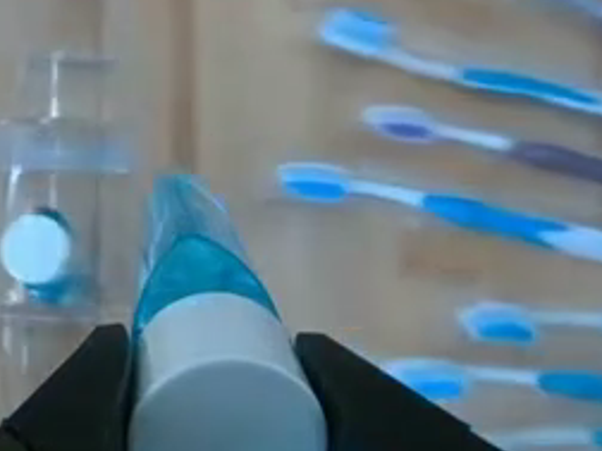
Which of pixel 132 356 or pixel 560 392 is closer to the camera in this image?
pixel 132 356

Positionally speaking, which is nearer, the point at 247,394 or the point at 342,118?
the point at 247,394

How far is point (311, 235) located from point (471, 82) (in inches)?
4.48

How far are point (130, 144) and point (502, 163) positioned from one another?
0.188 metres

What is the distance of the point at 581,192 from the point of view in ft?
1.371

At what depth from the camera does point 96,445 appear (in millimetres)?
70

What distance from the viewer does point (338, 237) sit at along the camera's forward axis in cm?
40.0

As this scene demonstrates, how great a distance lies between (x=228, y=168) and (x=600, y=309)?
0.192 meters

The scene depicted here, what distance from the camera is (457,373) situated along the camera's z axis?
1.284 ft

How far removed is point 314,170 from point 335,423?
32.3cm

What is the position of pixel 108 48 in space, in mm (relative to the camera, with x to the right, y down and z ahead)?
(-102, -94, 400)

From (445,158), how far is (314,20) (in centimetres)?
10.0

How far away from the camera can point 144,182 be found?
15.28 inches

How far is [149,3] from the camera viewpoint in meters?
0.409

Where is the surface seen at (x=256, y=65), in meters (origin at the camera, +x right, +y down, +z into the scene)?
(-0.025, -0.085, 0.413)

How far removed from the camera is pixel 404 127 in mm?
415

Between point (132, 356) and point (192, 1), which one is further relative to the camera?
point (192, 1)

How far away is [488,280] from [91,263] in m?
0.195

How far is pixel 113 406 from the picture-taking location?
7.9 centimetres

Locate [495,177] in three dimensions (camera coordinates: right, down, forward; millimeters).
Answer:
(94, -24, 414)

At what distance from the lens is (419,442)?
7.6 centimetres
